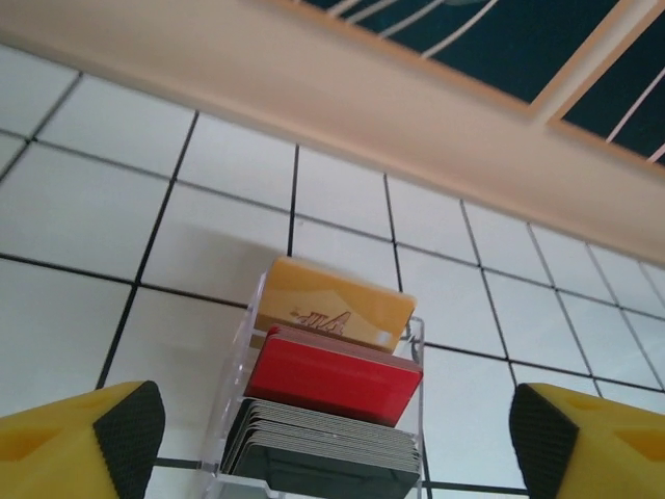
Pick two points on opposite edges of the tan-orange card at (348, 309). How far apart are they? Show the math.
Physical size: about 8.7 cm
Edges: (261, 291), (408, 322)
Size in the image = sqrt((408 - 261)^2 + (322 - 291)^2) = 150 px
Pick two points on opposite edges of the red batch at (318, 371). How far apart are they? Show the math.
Physical size: about 8.8 cm
Edges: (257, 359), (414, 392)
Size in the image = sqrt((414 - 257)^2 + (392 - 359)^2) = 160 px
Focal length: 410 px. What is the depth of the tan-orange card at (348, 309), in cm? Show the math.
Depth = focal length * physical size / size in the image = 410 * 8.7 / 150 = 23.8 cm
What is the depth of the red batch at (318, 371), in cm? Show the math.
Depth = focal length * physical size / size in the image = 410 * 8.8 / 160 = 22.6 cm
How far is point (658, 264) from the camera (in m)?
0.59
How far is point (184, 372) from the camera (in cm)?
23.9
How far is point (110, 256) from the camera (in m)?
0.27
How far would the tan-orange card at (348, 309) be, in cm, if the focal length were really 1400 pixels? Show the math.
Depth = focal length * physical size / size in the image = 1400 * 8.7 / 150 = 81.2 cm
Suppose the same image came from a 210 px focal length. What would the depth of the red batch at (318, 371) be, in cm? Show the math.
Depth = focal length * physical size / size in the image = 210 * 8.8 / 160 = 11.6 cm
